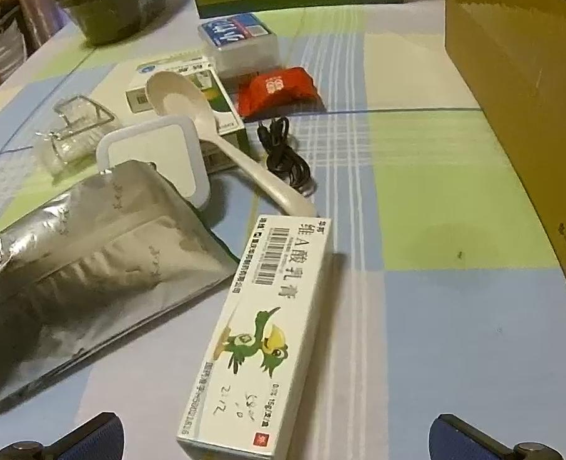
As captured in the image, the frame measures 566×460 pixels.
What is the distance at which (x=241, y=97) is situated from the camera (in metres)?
0.389

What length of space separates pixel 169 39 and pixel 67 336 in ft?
1.512

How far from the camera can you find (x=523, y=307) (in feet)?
0.700

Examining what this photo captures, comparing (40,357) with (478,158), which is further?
(478,158)

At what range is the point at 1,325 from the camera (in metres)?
0.197

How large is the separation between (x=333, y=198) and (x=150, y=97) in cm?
14.4

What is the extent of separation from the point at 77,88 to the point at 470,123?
42.4 cm

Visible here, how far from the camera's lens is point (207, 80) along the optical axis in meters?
0.375

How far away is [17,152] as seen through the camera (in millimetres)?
415

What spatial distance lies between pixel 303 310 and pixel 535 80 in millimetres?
189

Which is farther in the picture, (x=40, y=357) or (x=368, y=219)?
(x=368, y=219)

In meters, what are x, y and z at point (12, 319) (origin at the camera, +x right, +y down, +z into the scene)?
(-0.132, 0.039, 0.198)

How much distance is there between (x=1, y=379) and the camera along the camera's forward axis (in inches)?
7.82

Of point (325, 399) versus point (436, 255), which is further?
point (436, 255)

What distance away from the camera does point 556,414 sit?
16.9cm

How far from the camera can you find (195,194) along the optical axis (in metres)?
0.274

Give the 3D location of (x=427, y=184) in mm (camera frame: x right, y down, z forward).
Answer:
(93, -31, 292)

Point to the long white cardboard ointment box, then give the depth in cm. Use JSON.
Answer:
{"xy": [259, 335], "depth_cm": 18.8}
